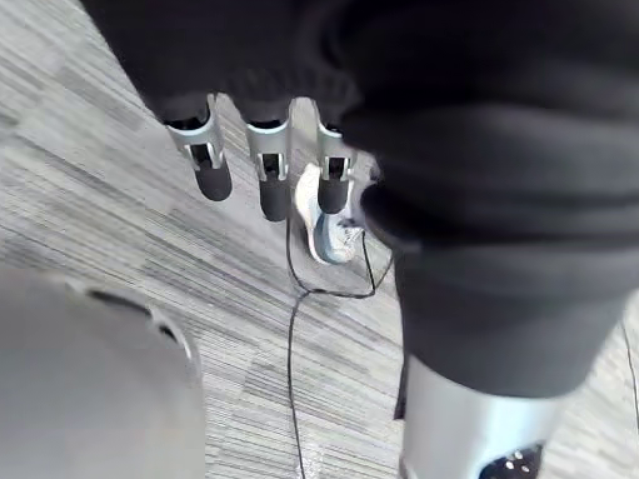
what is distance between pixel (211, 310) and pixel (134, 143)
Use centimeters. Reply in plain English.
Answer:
I'd say 30.1 cm.
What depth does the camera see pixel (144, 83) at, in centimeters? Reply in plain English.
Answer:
It's about 9.5 cm away.
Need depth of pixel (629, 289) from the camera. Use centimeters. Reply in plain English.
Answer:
Maybe 6.3 cm.
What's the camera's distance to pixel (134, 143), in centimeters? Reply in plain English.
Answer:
Around 61.6 cm.
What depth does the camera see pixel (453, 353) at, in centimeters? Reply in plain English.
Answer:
Its depth is about 7.9 cm.
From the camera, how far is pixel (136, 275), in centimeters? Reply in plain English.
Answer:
Maybe 58.8 cm.
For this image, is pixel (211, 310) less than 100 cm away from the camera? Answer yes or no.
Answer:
Yes
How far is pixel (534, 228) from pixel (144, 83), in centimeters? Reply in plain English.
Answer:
Best guess: 9.2 cm.
